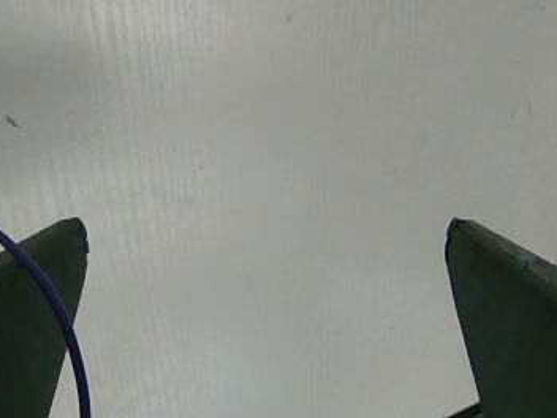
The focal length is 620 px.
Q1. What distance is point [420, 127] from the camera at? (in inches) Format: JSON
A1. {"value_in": 14.2}

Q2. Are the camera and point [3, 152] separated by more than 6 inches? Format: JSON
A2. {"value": true}

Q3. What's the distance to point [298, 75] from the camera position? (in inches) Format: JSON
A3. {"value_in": 12.0}

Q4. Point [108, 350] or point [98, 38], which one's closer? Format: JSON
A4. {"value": "point [98, 38]"}

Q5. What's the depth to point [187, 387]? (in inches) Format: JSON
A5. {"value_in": 13.4}

